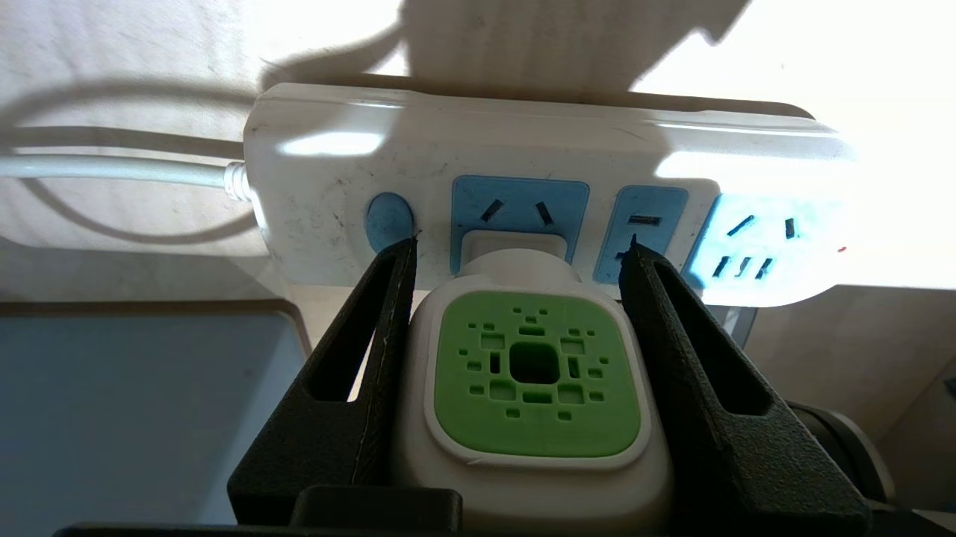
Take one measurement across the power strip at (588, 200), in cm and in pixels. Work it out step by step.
True size ≈ 15.0 cm
Endpoints: (249, 181), (844, 215)
Apparent size = √((844 − 249)² + (215 − 181)²) = 596 px
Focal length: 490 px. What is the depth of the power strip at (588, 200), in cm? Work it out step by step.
Distance = focal length × true size ÷ apparent size = 490 × 15.0 ÷ 596 = 12.3 cm
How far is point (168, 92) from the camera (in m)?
0.146
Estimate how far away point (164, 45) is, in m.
0.138
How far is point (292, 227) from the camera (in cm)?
12.8
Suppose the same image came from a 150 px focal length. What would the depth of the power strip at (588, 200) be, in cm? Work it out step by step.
Distance = focal length × true size ÷ apparent size = 150 × 15.0 ÷ 596 = 3.8 cm
